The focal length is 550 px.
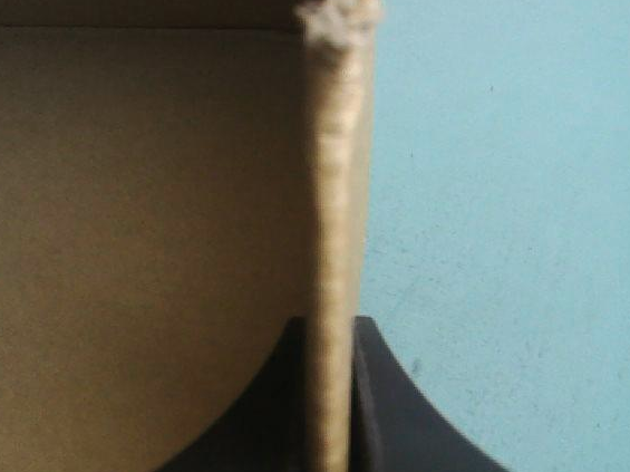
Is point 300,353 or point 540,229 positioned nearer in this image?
point 300,353

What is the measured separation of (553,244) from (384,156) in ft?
0.46

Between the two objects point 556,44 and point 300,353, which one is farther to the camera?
point 556,44

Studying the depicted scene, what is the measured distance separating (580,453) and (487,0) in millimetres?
334

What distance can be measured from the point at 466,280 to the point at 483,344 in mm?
43

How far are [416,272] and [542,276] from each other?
94 mm

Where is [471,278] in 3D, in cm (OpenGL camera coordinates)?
(10.8, -2.9, -38.3)

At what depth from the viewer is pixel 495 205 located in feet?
1.30

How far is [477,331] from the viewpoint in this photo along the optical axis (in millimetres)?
376

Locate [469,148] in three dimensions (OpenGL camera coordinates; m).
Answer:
(0.113, 0.064, -0.400)

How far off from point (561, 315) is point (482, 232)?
0.08 meters

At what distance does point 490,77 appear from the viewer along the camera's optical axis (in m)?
0.41

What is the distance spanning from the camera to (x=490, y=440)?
1.193 ft

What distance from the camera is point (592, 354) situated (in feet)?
1.27

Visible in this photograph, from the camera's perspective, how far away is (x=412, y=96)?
39.9cm

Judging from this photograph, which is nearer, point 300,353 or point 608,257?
point 300,353

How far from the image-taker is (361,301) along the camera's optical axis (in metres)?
0.36

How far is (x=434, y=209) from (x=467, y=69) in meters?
0.11

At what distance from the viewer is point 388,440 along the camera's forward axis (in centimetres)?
7.5

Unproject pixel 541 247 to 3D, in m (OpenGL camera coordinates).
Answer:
(0.163, -0.008, -0.396)

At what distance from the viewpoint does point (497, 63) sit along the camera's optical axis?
1.365 ft
